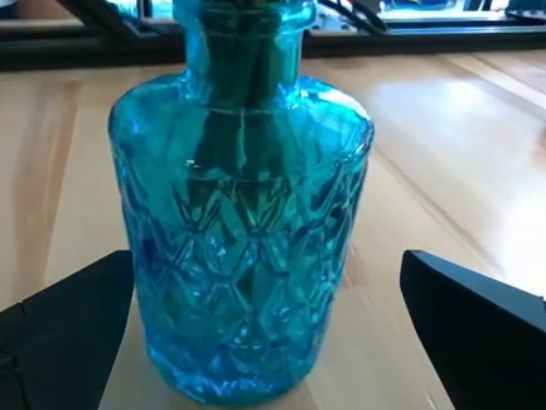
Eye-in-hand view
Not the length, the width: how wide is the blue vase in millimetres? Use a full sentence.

Measured across, the blue vase comes to 58 mm.

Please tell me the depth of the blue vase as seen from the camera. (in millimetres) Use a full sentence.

The blue vase has a depth from the camera of 83 mm.

